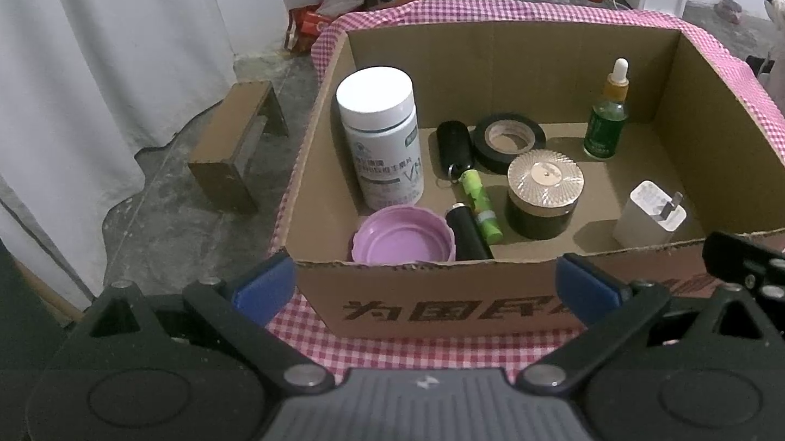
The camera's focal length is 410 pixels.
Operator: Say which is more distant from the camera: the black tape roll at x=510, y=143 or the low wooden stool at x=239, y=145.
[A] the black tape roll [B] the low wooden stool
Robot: B
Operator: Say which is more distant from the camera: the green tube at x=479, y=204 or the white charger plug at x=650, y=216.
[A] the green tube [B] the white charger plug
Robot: A
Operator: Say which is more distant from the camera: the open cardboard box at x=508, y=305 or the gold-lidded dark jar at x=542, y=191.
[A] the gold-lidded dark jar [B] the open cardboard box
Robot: A
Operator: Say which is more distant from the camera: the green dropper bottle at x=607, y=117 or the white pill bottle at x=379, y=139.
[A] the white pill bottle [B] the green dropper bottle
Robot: B
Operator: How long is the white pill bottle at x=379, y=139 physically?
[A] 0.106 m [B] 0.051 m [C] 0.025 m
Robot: A
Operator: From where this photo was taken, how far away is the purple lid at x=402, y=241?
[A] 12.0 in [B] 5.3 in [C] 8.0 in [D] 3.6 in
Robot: A
